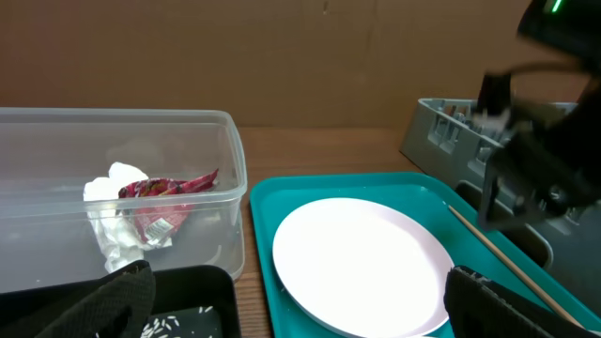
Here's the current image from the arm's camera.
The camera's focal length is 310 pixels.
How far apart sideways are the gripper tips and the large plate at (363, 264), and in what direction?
right 2.6 in

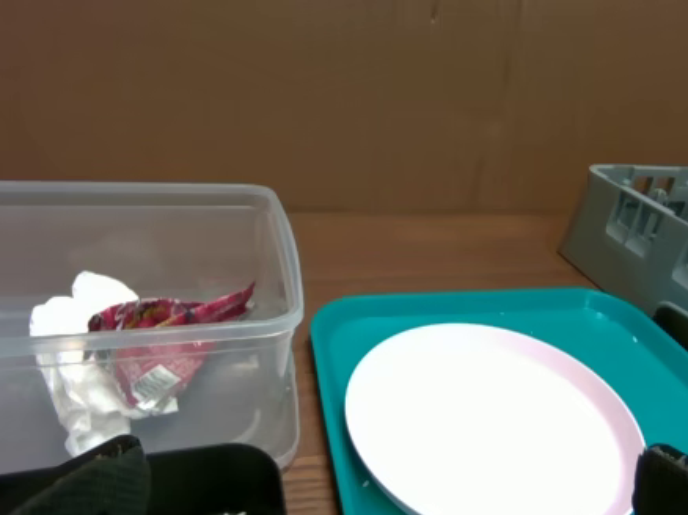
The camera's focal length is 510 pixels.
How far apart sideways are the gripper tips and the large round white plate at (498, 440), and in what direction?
right 2.6 in

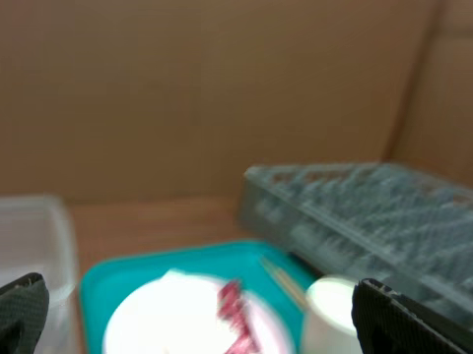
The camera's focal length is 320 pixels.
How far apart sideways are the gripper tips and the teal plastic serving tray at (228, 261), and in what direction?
right 1.6 in

